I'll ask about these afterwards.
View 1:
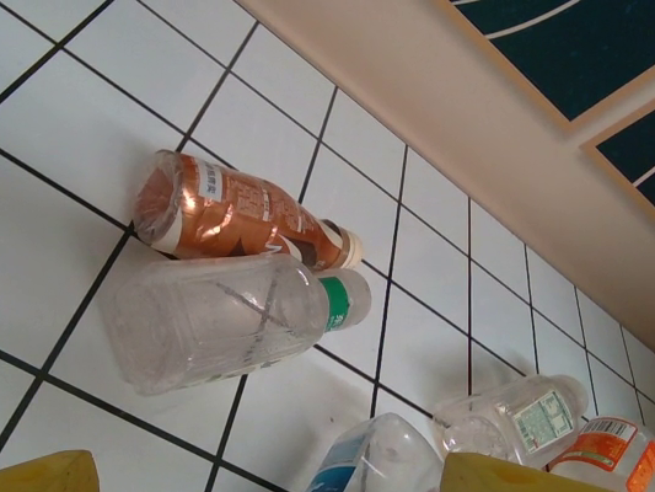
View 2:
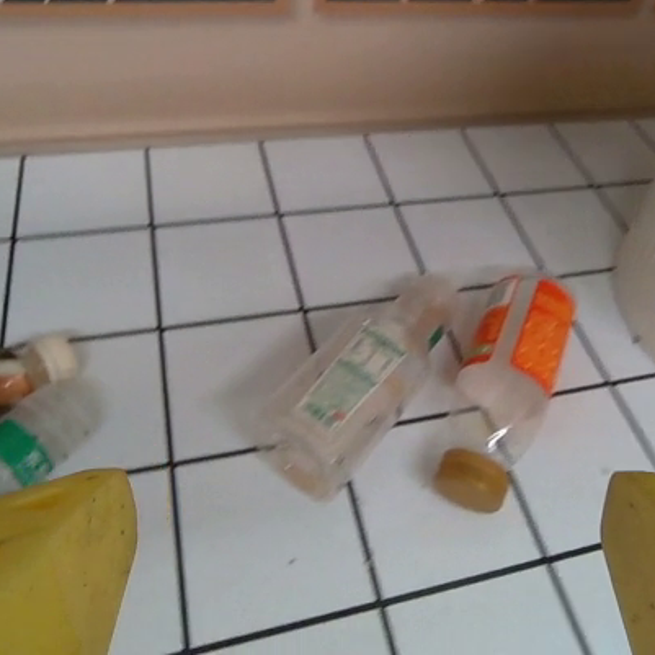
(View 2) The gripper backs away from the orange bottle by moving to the left.
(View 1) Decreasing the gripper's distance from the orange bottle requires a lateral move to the left.
